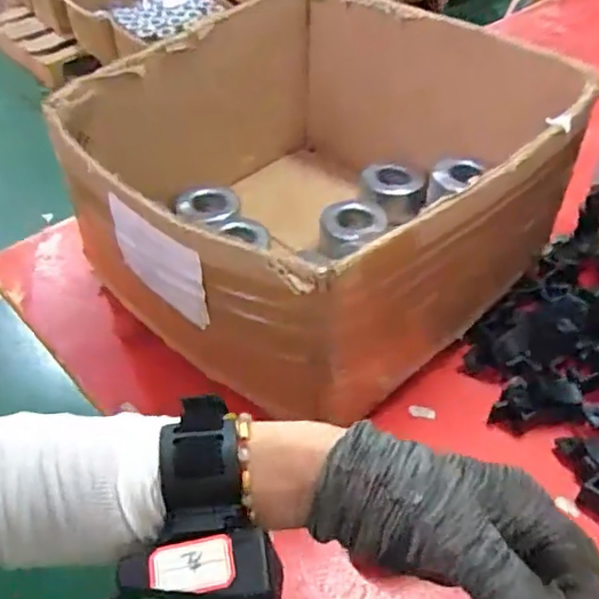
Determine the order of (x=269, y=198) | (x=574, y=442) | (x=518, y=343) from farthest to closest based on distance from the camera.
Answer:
(x=269, y=198)
(x=518, y=343)
(x=574, y=442)

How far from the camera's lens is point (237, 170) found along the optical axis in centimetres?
72.8

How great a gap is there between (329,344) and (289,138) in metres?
0.339

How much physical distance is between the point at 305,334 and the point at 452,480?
162 millimetres

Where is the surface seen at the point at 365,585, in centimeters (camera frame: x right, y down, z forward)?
(4.2, 18.6, 41.9)

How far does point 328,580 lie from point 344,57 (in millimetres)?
511

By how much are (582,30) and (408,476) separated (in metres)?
0.980

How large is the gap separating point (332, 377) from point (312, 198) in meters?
0.342

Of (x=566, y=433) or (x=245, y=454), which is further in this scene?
(x=566, y=433)

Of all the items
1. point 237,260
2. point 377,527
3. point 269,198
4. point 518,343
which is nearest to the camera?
point 377,527

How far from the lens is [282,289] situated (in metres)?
0.396

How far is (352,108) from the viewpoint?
29.49 inches

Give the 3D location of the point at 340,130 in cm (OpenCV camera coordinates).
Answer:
(4.1, -17.8, 76.8)

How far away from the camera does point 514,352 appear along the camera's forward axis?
562 mm

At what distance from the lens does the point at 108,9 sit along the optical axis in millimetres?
2644

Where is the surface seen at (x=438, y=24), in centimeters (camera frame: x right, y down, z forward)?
(12.0, -23.9, 64.6)

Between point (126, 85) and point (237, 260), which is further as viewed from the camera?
point (126, 85)

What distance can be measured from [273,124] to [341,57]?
4.22 inches

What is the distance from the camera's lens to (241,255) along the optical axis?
0.399 m

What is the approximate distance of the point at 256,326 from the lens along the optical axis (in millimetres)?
434

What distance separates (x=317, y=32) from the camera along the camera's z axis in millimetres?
710

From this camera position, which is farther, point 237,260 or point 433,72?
point 433,72

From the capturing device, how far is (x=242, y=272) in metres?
0.406
